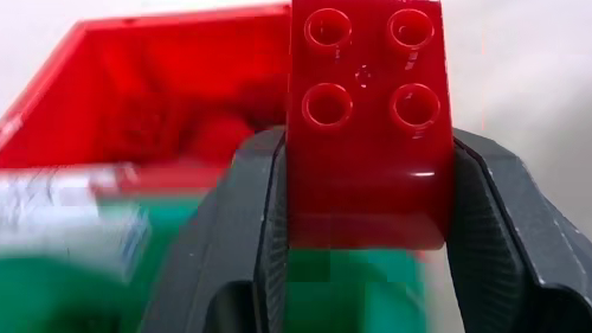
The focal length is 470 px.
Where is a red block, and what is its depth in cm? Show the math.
Position in the image: (368, 134)
Edges: (288, 114), (449, 114)
Apparent size = 449 - 288 = 161 px
Actual size ≈ 3.0 cm
Depth = focal length × actual size / apparent size = 470 × 3.0 / 161 = 8.8 cm
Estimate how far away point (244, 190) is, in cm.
7.0
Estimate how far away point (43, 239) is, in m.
0.163
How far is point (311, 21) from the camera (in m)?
0.092
